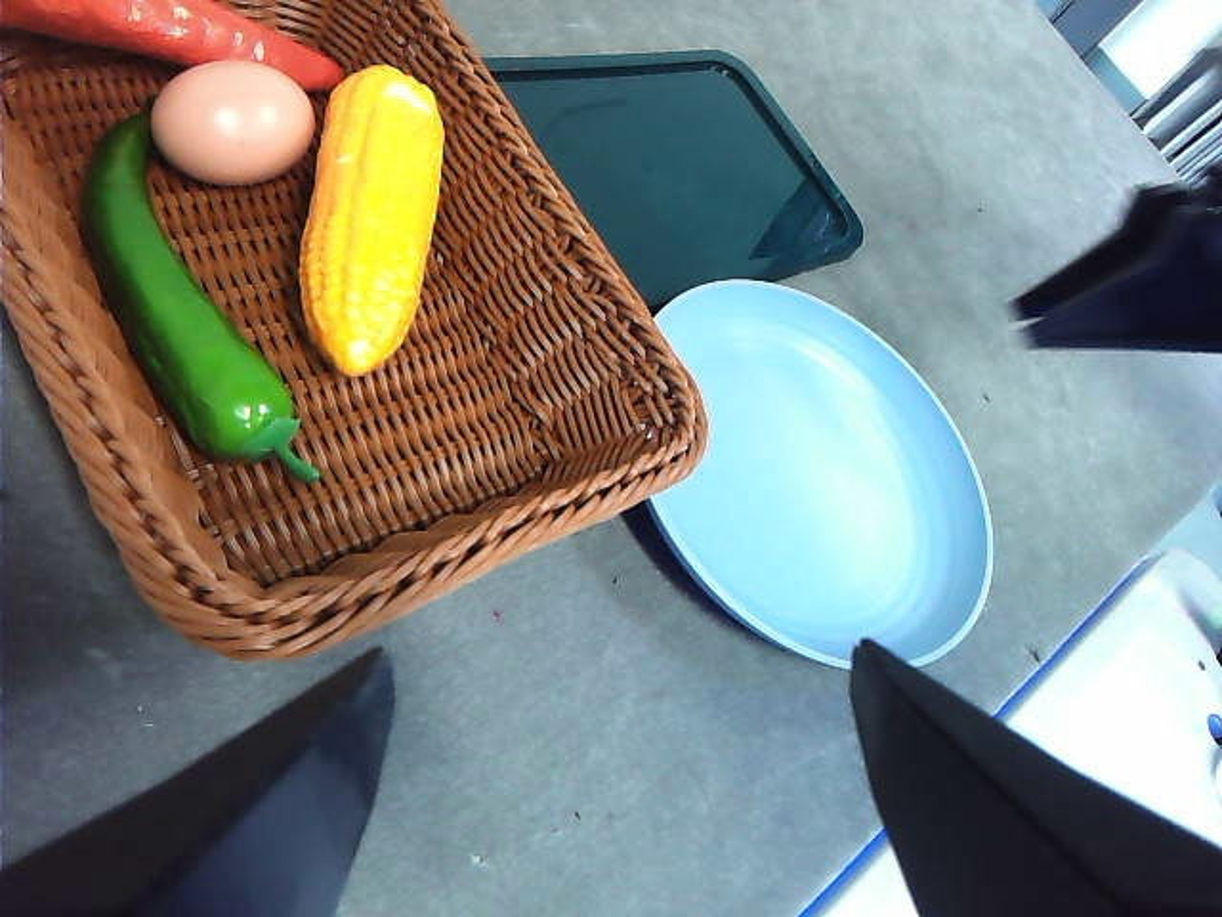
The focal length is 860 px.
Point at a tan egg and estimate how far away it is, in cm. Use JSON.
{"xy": [235, 119], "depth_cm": 31.6}
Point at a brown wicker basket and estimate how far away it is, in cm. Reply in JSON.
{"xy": [556, 409], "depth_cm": 35.2}
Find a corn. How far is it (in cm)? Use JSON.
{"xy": [373, 213], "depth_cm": 30.9}
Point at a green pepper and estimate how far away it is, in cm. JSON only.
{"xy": [182, 316], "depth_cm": 27.5}
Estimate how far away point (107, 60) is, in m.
0.34
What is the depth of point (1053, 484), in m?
0.51
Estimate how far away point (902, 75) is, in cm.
69.3
